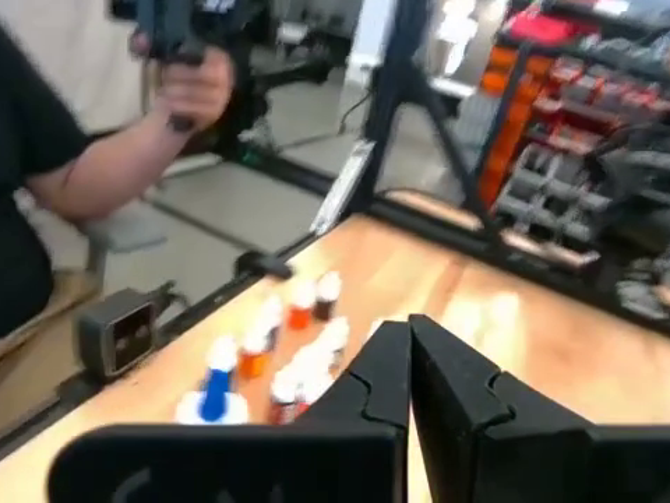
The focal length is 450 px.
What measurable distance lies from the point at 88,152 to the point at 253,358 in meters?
0.43

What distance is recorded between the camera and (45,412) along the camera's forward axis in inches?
11.54

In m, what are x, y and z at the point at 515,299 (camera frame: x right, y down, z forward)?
(0.229, 0.061, 0.556)

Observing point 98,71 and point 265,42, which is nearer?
point 265,42

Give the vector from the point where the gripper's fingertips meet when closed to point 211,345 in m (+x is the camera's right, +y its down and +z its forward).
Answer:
(-0.117, 0.058, 0.266)

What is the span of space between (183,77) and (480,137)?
215.6 centimetres

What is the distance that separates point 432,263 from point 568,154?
1760 mm

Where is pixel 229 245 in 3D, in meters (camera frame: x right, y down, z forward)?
(-0.485, -0.029, 2.138)

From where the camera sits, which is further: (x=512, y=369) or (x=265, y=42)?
(x=265, y=42)

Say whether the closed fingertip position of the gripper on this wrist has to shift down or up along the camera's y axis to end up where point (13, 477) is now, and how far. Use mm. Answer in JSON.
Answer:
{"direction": "down", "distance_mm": 103}

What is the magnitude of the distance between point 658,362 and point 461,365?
559mm

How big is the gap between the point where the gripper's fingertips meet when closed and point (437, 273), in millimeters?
477

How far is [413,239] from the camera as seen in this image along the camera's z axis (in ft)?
2.13

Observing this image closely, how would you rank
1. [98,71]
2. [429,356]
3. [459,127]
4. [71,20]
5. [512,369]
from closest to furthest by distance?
[429,356], [512,369], [71,20], [98,71], [459,127]

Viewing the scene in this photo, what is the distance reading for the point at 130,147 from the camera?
1.987 ft

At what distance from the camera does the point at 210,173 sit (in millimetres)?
2890

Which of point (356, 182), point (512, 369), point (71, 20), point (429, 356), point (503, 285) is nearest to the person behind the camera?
point (429, 356)

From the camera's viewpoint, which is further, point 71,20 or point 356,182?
point 71,20

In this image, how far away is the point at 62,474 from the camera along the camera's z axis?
0.04 meters

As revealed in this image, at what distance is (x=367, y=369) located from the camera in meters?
0.07

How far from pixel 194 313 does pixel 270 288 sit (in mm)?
84

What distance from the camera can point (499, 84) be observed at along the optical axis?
2303 millimetres

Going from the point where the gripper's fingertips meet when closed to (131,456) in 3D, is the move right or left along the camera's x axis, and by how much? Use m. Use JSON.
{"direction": "left", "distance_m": 0.034}

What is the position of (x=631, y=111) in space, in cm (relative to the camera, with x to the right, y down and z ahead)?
(123.0, -58.2, 178.9)

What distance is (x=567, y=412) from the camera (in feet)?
0.20

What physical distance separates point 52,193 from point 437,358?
2.209ft

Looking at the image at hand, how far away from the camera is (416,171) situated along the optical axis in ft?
11.93
